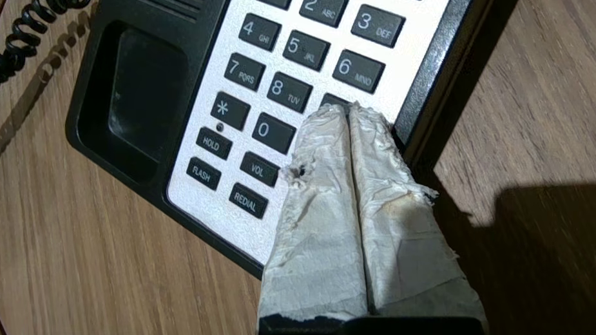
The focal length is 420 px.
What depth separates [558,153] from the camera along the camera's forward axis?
141 millimetres

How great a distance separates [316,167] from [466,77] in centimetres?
9.3

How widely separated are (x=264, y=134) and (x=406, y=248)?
7.7cm

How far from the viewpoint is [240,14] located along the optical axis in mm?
147

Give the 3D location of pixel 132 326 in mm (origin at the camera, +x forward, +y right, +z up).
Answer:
(211, -81, -78)

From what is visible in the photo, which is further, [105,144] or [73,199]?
[73,199]

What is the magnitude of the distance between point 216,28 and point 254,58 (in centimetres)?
2.0

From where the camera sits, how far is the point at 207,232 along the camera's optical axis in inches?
6.26

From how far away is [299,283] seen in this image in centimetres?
7.5

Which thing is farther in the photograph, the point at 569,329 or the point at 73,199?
the point at 73,199

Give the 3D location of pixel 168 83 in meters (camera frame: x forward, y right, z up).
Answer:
(0.172, -0.053, 0.035)

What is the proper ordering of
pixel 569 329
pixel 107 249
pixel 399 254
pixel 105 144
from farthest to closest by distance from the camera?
pixel 107 249, pixel 105 144, pixel 569 329, pixel 399 254

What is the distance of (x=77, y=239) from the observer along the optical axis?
23.1 centimetres

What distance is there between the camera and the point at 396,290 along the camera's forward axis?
74 mm

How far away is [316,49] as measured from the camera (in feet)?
0.437

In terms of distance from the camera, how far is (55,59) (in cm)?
25.0

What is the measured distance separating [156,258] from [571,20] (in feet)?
0.669

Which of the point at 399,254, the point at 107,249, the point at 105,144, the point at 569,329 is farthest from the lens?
the point at 107,249

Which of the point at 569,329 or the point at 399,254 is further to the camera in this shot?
the point at 569,329

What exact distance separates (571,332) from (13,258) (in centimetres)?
28.1

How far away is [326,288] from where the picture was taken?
74mm

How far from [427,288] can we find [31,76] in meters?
0.274

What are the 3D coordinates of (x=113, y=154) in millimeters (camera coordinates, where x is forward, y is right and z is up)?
(187, -82, 6)
